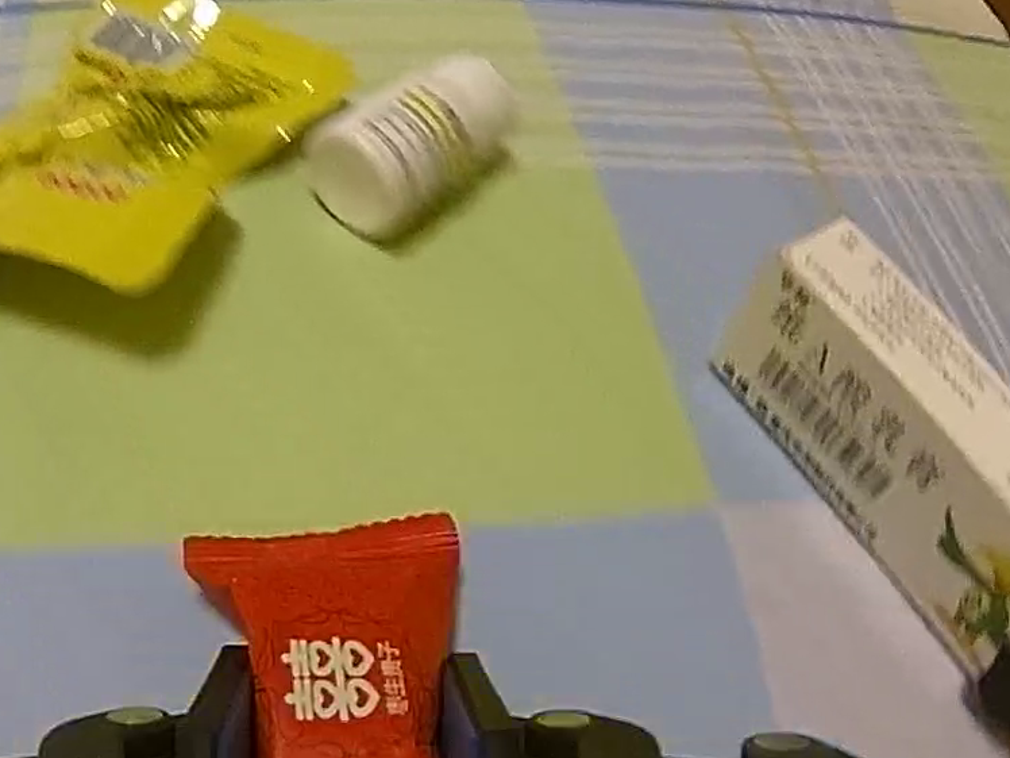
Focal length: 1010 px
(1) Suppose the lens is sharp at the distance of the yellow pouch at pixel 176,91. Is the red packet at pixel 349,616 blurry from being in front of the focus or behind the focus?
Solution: in front of the focus
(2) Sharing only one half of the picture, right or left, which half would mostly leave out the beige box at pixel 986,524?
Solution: left
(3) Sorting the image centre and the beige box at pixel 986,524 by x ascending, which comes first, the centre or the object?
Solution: the centre
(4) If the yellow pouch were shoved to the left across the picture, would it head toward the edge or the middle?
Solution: the edge
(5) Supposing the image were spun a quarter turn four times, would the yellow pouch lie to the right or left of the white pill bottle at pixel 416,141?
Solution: left
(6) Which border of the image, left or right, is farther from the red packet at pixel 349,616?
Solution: right
